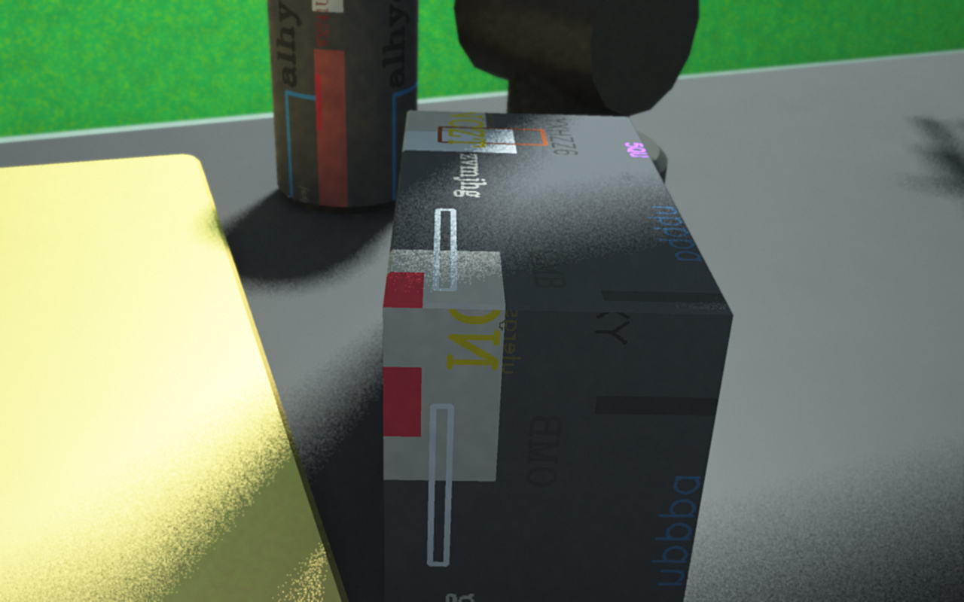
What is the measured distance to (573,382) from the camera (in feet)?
0.688

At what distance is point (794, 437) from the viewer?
1.018 ft

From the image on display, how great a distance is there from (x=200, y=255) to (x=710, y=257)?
0.207 meters

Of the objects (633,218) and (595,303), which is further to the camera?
(633,218)

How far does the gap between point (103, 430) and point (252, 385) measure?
1.72 inches

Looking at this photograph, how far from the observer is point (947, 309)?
39.2 cm

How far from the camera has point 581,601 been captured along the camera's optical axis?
0.238m

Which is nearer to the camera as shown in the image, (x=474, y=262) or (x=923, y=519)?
(x=474, y=262)

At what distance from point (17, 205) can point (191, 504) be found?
0.222m

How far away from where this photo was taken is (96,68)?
3223mm

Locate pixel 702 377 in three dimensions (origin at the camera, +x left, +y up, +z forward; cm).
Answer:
(-4.6, -1.6, 21.0)

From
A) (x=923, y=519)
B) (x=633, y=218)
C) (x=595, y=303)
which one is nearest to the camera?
(x=595, y=303)

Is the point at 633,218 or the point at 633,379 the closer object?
the point at 633,379

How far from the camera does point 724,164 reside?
533 millimetres

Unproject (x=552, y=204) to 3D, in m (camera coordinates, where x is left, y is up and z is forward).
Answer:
(-0.017, 0.024, 0.250)

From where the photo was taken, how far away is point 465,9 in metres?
0.414

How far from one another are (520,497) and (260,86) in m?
3.429

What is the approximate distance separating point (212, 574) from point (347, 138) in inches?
9.40

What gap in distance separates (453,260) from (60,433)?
0.131 m

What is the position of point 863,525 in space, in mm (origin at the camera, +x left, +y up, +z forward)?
(-103, -61, 274)

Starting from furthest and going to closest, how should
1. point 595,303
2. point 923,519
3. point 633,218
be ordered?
point 923,519 → point 633,218 → point 595,303

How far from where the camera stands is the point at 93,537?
0.240 m

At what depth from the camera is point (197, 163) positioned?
0.469m
